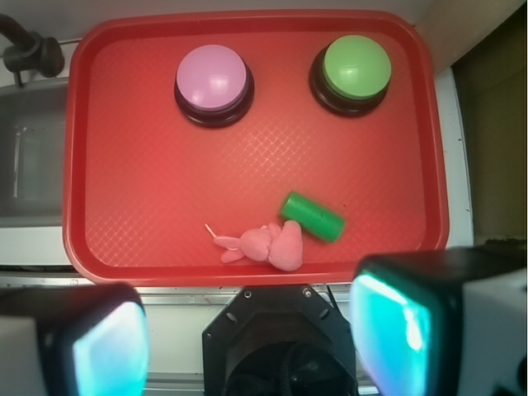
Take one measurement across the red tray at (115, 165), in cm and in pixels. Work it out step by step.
Physical span: about 40.7 cm
Edges: (64, 157), (441, 139)
Apparent span = sqrt((441 - 64)^2 + (157 - 139)^2) = 377 px
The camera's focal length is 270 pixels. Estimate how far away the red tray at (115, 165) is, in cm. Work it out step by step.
Depth = focal length * physical span / apparent span = 270 * 40.7 / 377 = 29.1 cm
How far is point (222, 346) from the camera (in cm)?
27.5
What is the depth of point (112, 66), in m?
0.303
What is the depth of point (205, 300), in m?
0.292
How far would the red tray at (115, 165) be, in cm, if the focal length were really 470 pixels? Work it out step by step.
Depth = focal length * physical span / apparent span = 470 * 40.7 / 377 = 50.7 cm
